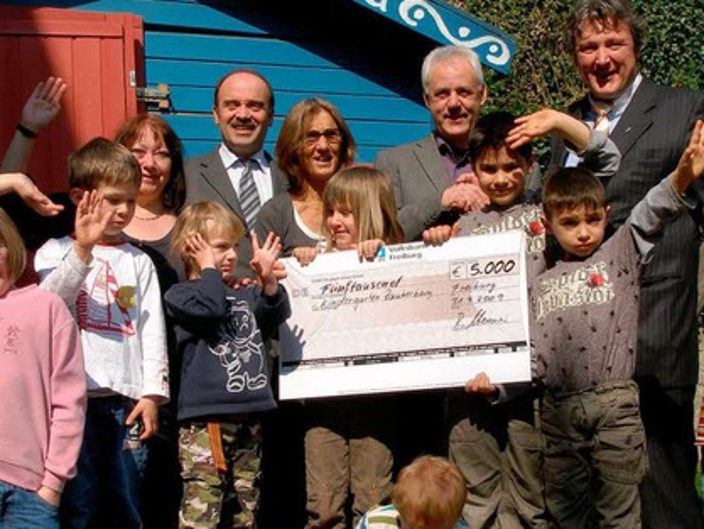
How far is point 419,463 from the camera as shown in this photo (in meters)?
4.03

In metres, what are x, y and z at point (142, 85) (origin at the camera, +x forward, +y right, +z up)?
(6.26, -1.10, 0.94)

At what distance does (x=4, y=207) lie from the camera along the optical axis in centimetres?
488

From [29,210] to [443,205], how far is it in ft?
5.57

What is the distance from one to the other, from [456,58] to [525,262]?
39.0 inches

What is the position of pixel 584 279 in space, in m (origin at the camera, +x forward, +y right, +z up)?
(4.40, 0.86, -0.06)

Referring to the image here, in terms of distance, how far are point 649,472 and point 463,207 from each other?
4.33ft

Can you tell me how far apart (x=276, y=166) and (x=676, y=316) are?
6.21ft

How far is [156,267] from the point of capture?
470 centimetres

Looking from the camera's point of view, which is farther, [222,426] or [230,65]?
[230,65]

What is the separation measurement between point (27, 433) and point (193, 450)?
0.74m

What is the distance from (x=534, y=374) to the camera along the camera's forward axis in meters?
4.54

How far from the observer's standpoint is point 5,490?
3.97 metres

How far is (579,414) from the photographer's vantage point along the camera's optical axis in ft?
14.2

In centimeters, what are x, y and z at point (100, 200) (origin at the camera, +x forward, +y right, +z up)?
(431, -91, 23)

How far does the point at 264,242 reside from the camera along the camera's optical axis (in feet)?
16.6

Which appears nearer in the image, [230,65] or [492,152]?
[492,152]

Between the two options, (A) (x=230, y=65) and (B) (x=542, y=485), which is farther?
(A) (x=230, y=65)

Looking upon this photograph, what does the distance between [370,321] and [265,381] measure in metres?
0.51

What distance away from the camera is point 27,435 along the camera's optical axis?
4023 millimetres

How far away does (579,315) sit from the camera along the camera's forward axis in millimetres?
4384
